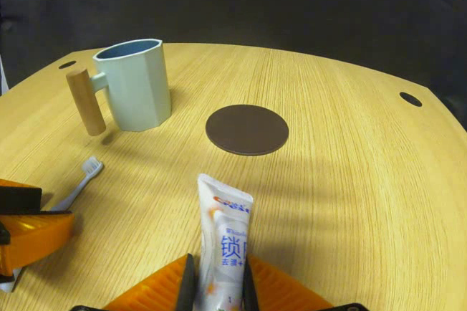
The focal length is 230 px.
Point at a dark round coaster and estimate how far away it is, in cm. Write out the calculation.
Pixel: (246, 129)
Edges: (205, 130), (289, 130)
Span in pixels = 289 - 205 = 84 px
True span ≈ 8.9 cm
Depth = focal length · true span / span in pixels = 230 · 8.9 / 84 = 24.4 cm
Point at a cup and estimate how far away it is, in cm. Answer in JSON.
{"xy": [137, 84], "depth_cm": 19.9}
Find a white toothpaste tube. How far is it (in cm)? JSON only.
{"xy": [224, 234], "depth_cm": 12.6}
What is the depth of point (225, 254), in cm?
11.9
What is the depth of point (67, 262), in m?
0.14
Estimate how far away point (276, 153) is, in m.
0.21
